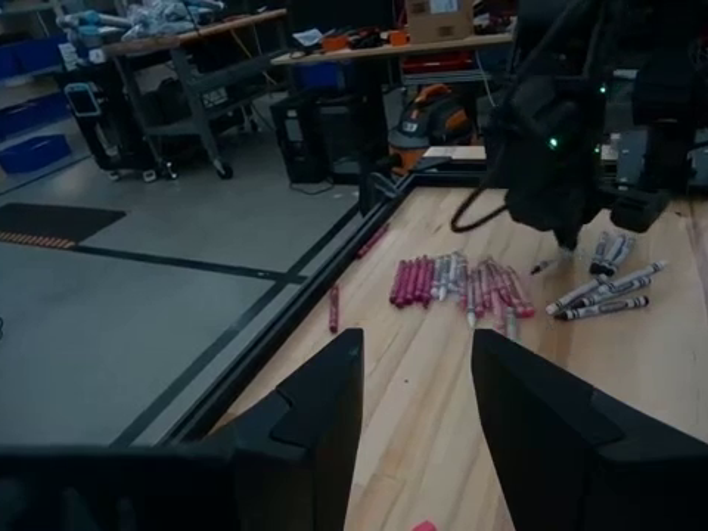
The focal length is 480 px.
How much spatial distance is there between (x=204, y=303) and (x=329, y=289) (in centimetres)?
175.6

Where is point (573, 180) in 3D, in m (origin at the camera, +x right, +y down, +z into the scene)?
(0.198, -0.076, 0.419)

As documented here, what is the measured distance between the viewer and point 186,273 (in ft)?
8.107

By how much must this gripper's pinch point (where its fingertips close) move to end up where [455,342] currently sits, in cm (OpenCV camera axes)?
(8.0, 5.4, 34.5)

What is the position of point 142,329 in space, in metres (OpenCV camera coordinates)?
(-0.910, 0.278, 2.111)

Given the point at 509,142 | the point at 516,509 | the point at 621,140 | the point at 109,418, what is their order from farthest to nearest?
1. the point at 109,418
2. the point at 621,140
3. the point at 509,142
4. the point at 516,509

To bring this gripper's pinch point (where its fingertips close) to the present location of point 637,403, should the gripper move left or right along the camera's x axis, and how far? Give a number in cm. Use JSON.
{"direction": "right", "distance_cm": 20.3}

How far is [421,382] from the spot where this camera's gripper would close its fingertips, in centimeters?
32.5

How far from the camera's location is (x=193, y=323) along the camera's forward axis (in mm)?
2074

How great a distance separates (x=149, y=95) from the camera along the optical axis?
3708mm

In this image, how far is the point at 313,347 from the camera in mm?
489

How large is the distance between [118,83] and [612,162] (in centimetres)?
389.0

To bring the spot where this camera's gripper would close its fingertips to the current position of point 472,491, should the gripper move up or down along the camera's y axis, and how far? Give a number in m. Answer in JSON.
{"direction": "down", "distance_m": 0.137}

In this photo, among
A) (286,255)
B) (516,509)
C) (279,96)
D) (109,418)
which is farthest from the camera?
(279,96)

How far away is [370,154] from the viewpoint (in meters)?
2.948

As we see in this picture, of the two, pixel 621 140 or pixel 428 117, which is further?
pixel 428 117

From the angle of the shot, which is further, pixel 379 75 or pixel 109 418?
pixel 379 75

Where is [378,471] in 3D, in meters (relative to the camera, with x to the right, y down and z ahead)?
(0.018, 0.154, 0.354)

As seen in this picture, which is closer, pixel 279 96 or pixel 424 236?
pixel 424 236

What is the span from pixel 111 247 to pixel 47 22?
3047 mm

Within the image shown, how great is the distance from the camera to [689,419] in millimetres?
333

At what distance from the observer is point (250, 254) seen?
99.51 inches

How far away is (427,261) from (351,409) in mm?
501

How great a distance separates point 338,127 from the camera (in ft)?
9.541

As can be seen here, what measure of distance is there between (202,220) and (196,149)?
1230mm

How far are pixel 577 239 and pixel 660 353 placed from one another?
0.655 feet

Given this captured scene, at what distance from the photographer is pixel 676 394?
35.3 centimetres
